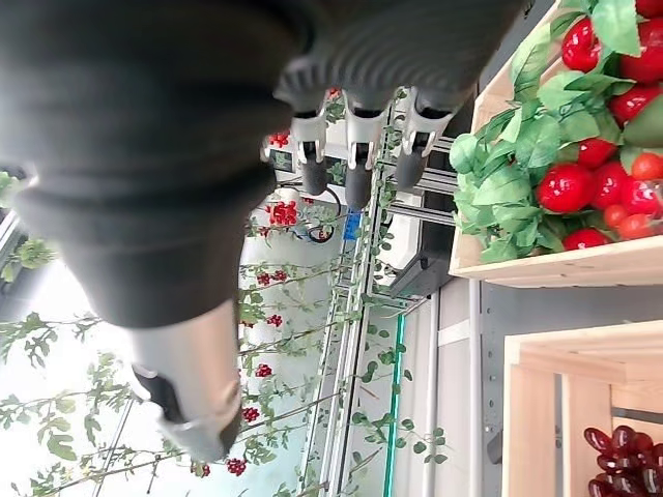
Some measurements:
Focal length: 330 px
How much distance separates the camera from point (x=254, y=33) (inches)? 1.9 in
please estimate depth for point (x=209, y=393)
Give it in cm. 7.4 cm
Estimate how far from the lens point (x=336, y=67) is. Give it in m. 0.077 m
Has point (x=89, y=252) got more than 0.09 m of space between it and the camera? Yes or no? no
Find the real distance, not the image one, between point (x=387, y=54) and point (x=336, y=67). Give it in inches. 0.5 in
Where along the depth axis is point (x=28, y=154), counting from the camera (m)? 0.047 m
